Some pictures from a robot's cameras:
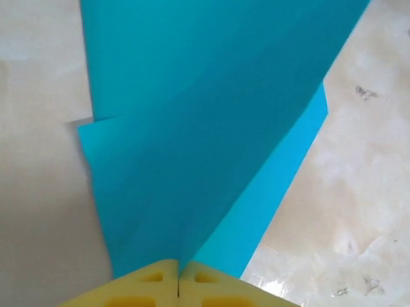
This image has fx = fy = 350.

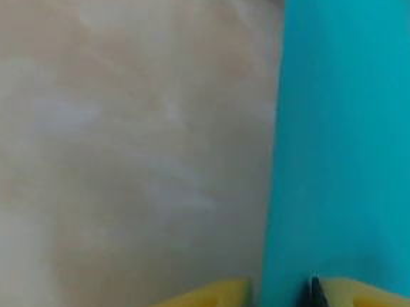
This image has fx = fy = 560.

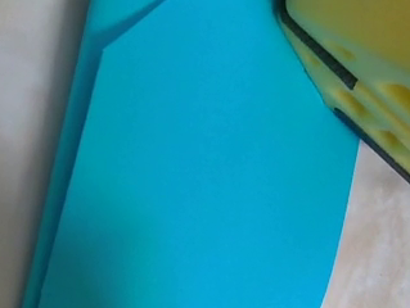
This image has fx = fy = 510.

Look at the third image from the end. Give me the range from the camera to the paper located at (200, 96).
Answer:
0.125 m
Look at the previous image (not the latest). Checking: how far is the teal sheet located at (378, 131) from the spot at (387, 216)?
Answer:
0.022 m
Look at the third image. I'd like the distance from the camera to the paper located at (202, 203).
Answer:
0.093 m
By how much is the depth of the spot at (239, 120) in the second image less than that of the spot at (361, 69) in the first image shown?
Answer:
0.027 m
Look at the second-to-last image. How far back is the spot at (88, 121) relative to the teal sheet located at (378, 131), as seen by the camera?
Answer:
0.021 m
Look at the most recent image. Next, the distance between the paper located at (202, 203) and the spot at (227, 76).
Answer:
0.023 m
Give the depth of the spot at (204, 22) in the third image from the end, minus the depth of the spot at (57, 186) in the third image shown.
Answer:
0.060 m
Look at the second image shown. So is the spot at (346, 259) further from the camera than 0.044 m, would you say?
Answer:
yes
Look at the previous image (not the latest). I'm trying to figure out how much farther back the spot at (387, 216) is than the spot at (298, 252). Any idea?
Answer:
0.028 m
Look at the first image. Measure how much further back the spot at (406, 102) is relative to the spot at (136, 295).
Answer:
0.100 m
